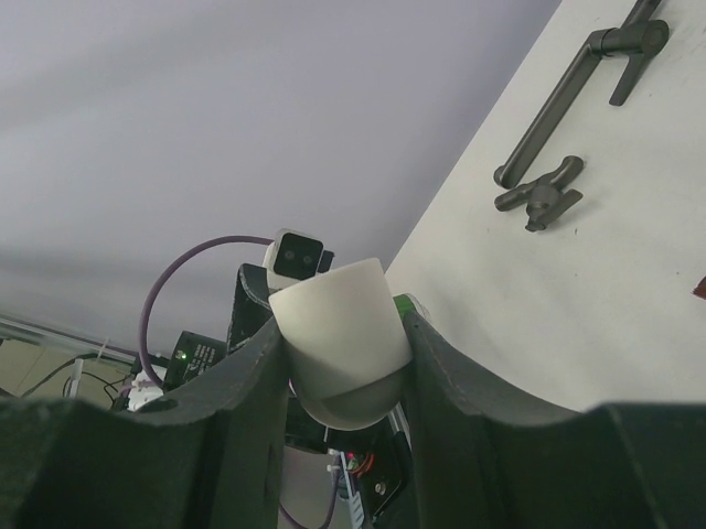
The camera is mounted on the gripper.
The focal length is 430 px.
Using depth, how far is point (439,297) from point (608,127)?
Best guess: 27.0 cm.
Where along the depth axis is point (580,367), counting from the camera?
Maybe 35.5 cm.
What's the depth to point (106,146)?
Depth: 63.8 cm.
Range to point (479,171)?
About 60.2 cm from the camera.
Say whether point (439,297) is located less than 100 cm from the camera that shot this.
yes
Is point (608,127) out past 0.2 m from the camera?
yes
